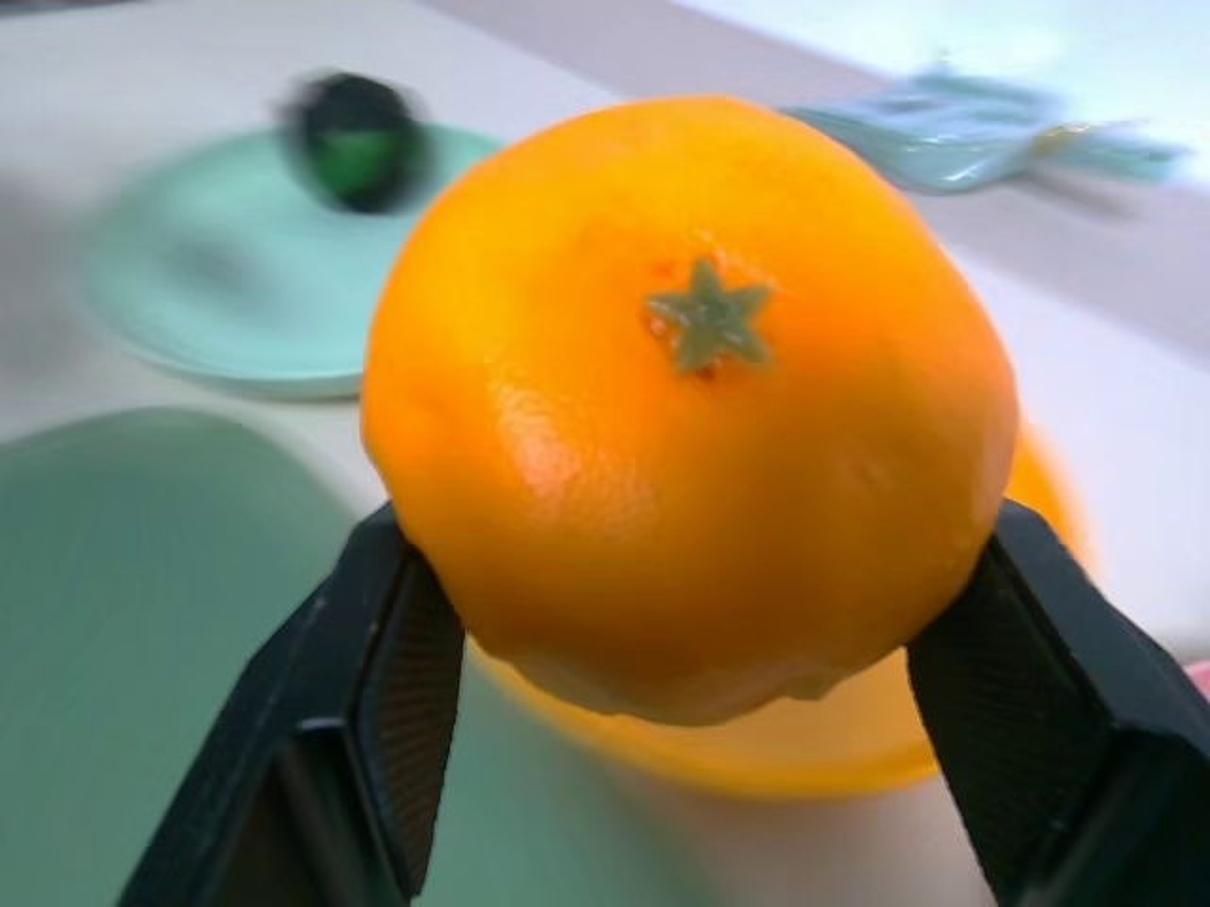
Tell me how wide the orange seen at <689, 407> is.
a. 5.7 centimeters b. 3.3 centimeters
a
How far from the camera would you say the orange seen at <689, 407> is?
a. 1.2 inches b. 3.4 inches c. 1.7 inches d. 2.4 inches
d
